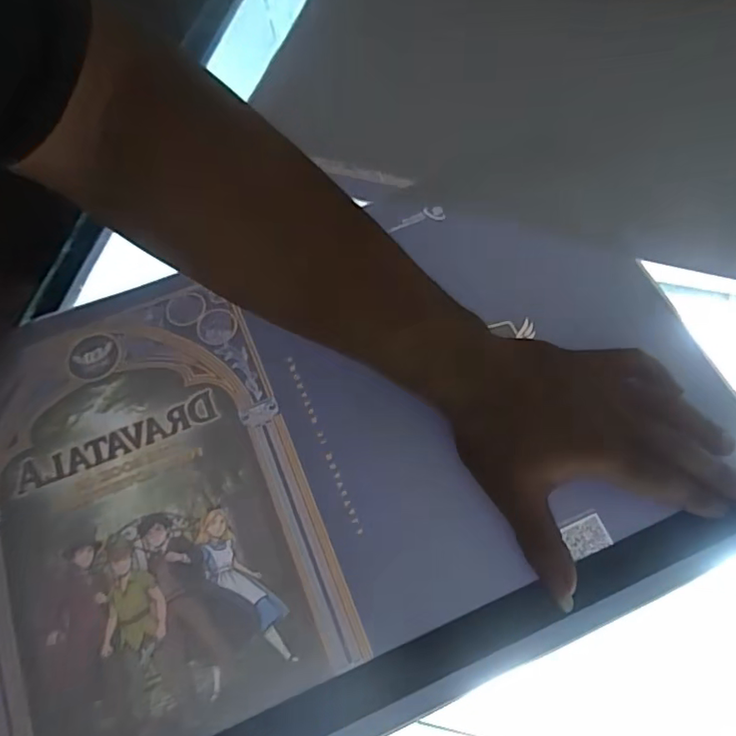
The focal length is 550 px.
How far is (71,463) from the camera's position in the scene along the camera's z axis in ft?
1.131

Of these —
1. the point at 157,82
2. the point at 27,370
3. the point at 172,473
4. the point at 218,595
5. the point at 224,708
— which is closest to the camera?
the point at 157,82

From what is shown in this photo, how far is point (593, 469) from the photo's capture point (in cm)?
27.2

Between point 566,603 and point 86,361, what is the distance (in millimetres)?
326

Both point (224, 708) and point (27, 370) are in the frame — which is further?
point (27, 370)

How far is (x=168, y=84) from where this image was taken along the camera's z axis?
24.2cm

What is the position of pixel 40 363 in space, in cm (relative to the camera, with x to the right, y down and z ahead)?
(-20.4, 0.2, 37.9)

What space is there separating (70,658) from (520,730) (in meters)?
0.334

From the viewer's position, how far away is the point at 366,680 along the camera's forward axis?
0.865 ft

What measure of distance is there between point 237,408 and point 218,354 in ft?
0.128

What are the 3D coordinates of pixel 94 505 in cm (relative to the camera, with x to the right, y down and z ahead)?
(-15.5, 8.2, 32.9)

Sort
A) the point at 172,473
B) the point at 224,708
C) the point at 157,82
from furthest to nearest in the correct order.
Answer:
1. the point at 172,473
2. the point at 224,708
3. the point at 157,82

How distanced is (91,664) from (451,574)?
0.631 ft

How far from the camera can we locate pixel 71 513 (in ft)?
1.079

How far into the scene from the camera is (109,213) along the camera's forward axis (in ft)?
0.923

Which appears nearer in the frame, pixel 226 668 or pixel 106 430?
pixel 226 668

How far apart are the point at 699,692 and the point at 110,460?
0.507 metres

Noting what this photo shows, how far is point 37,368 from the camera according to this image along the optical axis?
377 mm

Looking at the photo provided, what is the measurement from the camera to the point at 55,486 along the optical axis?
338 mm

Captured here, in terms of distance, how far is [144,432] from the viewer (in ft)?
1.144

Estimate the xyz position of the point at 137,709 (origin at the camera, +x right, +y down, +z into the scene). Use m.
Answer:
(-0.115, 0.174, 0.272)

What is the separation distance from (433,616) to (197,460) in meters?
0.166

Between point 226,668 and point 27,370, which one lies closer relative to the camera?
point 226,668
